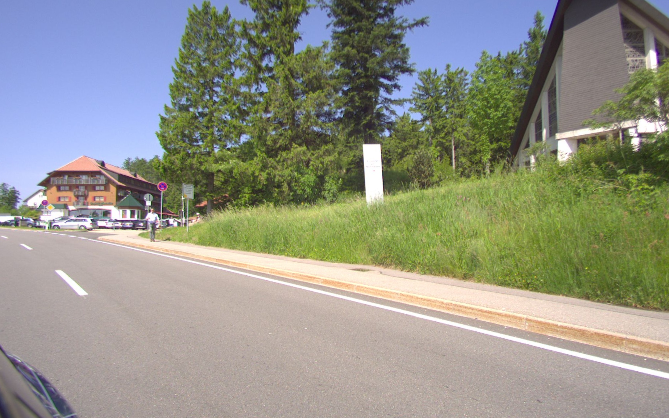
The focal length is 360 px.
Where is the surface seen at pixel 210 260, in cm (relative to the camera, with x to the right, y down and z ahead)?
(-392, 160, 1136)

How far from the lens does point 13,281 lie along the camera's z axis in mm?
7858

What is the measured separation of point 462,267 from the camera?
794 centimetres

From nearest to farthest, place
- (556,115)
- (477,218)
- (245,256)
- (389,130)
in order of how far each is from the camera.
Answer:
(477,218) → (245,256) → (389,130) → (556,115)

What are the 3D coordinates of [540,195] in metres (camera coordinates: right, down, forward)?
(4.87, -0.30, 8.65)

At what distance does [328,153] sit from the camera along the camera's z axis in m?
25.8

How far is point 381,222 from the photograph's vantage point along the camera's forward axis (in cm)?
1050

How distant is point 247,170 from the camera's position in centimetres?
2533

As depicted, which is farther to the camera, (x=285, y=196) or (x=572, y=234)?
(x=285, y=196)

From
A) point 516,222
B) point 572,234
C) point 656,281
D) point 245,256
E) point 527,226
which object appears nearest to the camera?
point 656,281

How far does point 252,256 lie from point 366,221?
13.8 ft

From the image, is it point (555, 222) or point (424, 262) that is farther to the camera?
point (424, 262)

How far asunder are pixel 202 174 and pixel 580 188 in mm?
25810

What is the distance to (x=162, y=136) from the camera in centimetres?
2680

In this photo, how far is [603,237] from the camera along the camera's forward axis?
22.4ft

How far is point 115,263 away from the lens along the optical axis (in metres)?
11.1

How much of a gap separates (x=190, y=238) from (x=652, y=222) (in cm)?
1796

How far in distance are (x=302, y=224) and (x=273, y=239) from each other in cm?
139

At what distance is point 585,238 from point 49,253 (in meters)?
17.6

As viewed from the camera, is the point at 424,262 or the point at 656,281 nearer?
the point at 656,281

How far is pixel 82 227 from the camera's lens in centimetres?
4053

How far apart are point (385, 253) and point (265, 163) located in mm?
16243

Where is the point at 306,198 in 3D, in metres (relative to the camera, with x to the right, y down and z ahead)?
(-1.87, -0.70, 23.84)
